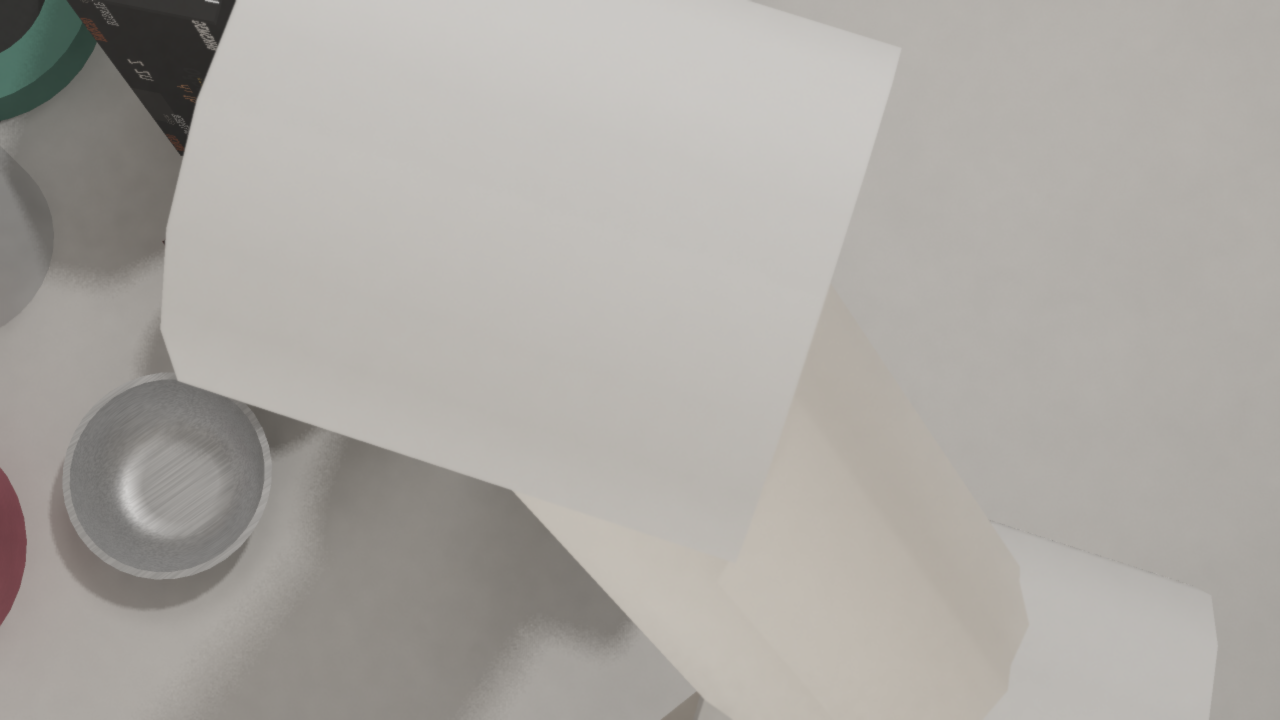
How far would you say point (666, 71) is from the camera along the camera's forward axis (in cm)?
35.8

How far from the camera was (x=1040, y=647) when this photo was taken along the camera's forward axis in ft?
1.581

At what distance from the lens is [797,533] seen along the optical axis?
417 mm

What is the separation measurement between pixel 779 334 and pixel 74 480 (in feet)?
1.788

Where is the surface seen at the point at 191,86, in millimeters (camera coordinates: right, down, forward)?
(-175, -107, 772)

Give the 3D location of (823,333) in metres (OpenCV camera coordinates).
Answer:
(0.038, -0.005, 0.411)

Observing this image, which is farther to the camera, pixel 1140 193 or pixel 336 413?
pixel 1140 193

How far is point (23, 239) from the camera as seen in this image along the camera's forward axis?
830mm

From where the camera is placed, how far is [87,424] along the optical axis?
825mm

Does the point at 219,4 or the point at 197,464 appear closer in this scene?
the point at 219,4

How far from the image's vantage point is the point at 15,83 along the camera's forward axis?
860mm

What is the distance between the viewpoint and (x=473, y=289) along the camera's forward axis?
1.158ft

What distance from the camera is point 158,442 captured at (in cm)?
84.9

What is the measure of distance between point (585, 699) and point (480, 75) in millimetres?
515

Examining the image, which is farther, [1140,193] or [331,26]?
[1140,193]

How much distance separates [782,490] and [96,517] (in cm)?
49.3

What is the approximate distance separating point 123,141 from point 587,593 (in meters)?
0.288

